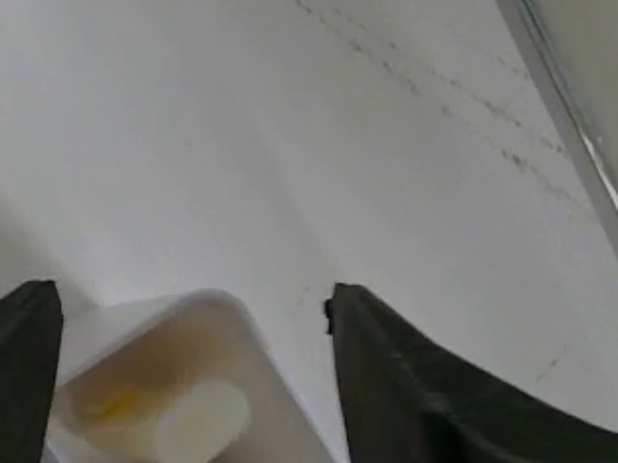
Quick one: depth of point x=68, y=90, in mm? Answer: 289 mm
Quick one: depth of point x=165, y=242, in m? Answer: 0.300 m
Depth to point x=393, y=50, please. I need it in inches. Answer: 14.0 in
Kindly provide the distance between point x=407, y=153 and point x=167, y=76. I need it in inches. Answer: 4.5 in
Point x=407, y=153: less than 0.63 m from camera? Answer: Yes
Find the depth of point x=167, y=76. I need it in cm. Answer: 30.7 cm
